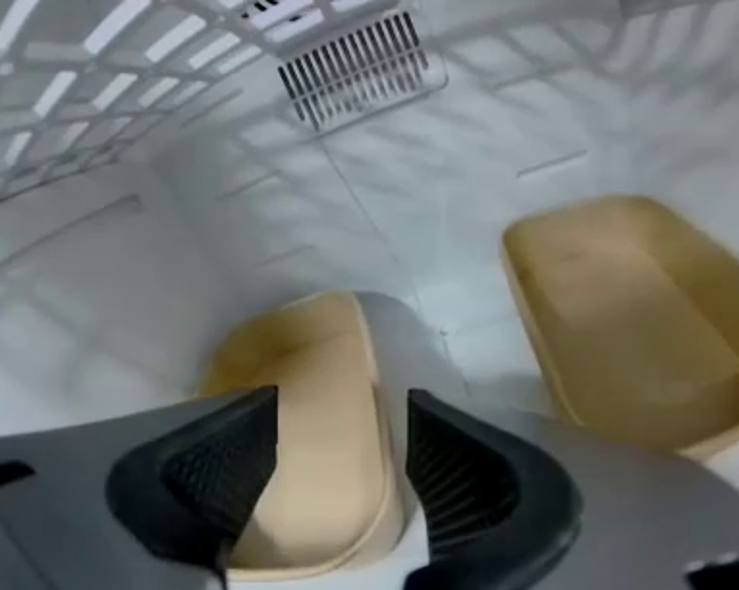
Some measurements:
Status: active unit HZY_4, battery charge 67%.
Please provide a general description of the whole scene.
The photo shows a pale interior, seen from above the dark fingers of a gripper. Two empty tan trays rest inside, one between the fingers and the other to the right. Slatted openings and a pale lattice appear toward the top, with patterned shadows falling across the pale surfaces.
Between the tan container at <296, 342> and the spot at <354, 62>, which is at greater depth? Tell me briefly.
The tan container, I'd say.
Camera distance of the spot at <118, 247>? Tell me briefly.
Looks like 149 millimeters.
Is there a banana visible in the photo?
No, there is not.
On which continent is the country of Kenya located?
Africa
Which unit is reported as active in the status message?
HZY_4
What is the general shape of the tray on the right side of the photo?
Rectangular with rounded corners
